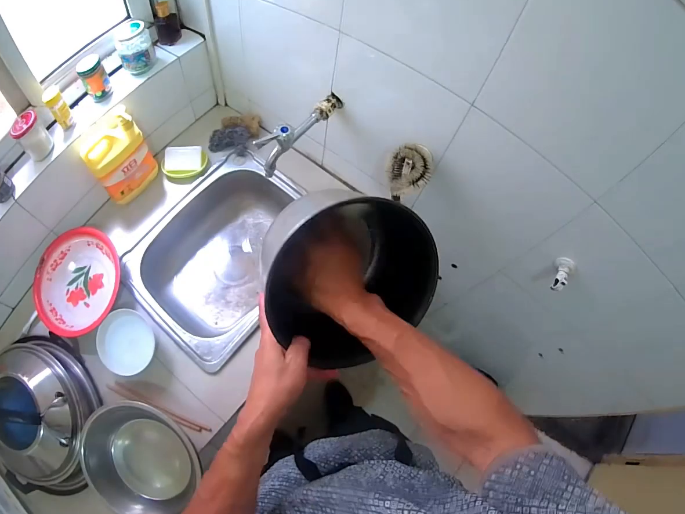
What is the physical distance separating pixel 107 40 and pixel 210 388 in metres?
0.789

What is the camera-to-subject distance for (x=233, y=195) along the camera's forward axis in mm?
899

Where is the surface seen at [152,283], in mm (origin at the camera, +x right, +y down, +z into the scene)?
(-448, 67, 758)

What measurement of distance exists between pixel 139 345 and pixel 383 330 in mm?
511

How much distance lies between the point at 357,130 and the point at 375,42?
0.436m

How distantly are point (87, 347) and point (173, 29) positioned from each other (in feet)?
2.569

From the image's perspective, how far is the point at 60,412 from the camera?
0.497 m

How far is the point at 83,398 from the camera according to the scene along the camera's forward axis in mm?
596

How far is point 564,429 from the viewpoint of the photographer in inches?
54.96

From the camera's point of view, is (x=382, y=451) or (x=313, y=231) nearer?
(x=313, y=231)

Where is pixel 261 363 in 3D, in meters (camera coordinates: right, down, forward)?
(-0.095, 0.128, 0.405)

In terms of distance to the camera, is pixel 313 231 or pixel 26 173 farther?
pixel 26 173

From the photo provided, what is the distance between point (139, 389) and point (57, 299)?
0.299m

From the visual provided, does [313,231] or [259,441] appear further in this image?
[313,231]

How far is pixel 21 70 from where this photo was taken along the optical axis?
39.5cm

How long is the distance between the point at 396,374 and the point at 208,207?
67.0 cm

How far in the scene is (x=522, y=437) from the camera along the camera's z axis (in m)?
0.297

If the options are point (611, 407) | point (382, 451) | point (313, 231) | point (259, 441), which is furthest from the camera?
point (611, 407)

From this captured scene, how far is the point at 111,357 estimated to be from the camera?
23.16 inches

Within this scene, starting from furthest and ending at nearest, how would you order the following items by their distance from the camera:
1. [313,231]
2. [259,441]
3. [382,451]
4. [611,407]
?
[611,407] → [382,451] → [313,231] → [259,441]

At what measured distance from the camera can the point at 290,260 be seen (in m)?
0.438

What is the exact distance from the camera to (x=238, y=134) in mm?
832

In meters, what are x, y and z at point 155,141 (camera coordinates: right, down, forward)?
(-0.480, -0.293, 0.789)
